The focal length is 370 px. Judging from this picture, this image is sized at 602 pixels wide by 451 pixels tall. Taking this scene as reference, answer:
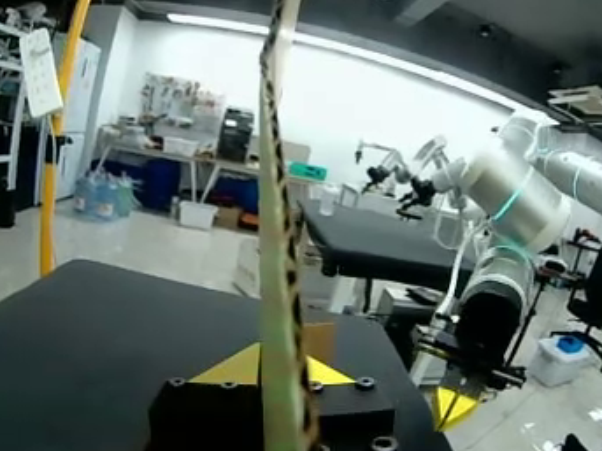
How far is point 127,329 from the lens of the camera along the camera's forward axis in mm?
510

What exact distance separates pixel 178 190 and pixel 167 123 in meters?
0.992

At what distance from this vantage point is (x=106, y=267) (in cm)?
70.4

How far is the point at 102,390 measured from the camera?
0.364 m

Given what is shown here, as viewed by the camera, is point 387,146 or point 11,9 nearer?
point 11,9

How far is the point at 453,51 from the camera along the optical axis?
4.328m

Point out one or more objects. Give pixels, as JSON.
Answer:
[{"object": "cardboard", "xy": [278, 239]}]

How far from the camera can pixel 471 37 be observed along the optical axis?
168.24 inches

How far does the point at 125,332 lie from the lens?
50.2 centimetres

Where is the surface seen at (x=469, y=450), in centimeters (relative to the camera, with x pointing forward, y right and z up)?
(134.0, 78.5, -102.5)

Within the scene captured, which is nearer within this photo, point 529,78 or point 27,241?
point 27,241

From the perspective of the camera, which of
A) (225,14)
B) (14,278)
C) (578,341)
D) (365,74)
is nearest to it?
(14,278)

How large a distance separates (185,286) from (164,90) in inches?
183.71

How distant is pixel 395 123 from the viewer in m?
4.850

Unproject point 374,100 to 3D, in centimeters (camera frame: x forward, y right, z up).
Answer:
(478.2, 102.1, 168.3)

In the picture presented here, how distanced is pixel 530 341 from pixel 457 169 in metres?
2.246

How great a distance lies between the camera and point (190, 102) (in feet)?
15.312

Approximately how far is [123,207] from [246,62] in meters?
2.557
